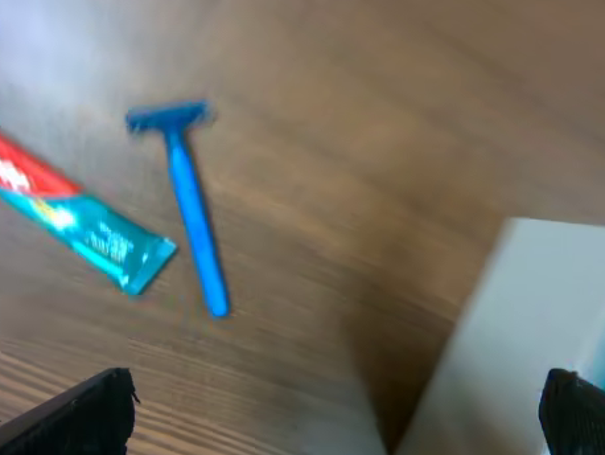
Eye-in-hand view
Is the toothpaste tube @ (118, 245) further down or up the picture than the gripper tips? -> up
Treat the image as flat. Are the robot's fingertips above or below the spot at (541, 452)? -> above
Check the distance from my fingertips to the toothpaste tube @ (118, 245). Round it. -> 17 centimeters
